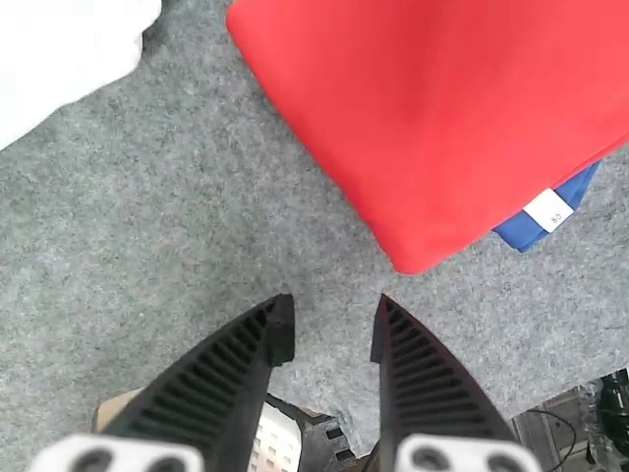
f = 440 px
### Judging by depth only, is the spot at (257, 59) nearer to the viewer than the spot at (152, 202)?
Yes.

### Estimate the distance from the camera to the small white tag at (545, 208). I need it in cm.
Approx. 20.0 cm.

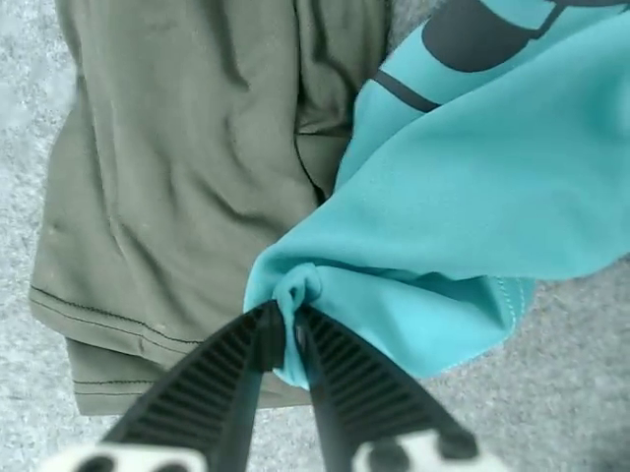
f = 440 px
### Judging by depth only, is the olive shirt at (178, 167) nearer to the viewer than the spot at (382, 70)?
No.

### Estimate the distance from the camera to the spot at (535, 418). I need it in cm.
Approx. 20.3 cm.

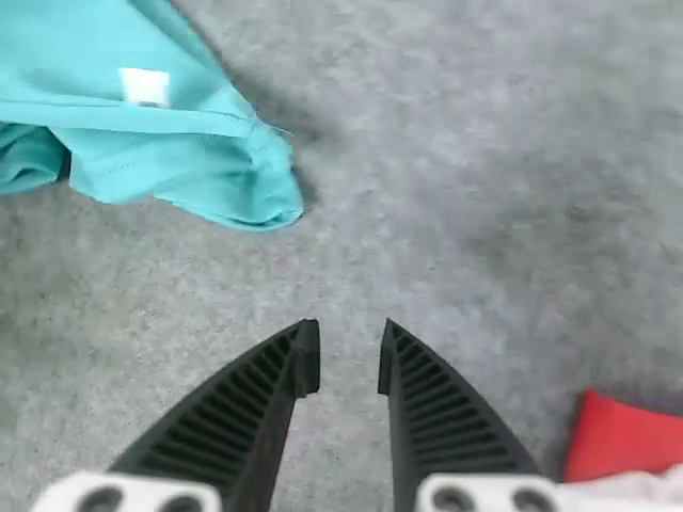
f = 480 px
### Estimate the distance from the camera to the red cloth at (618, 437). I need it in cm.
Approx. 22.8 cm.

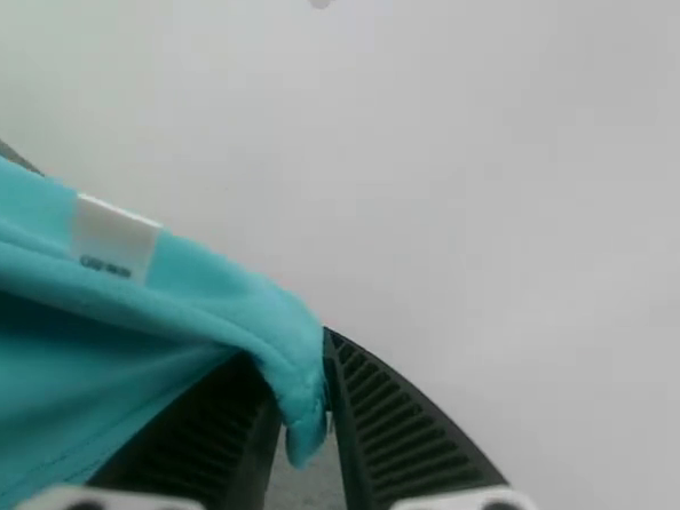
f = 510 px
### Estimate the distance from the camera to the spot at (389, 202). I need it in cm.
Approx. 51.2 cm.

